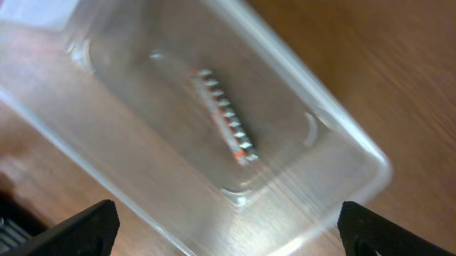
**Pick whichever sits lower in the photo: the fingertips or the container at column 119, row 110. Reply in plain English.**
The fingertips are lower in the photo.

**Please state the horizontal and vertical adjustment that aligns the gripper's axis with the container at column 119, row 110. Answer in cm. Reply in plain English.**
Shift 13.9 cm left and 3.2 cm down.

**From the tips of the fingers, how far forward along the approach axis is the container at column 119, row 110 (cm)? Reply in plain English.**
It's 20.6 cm.

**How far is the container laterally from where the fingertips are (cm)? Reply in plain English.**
Probably 13.9 cm left.

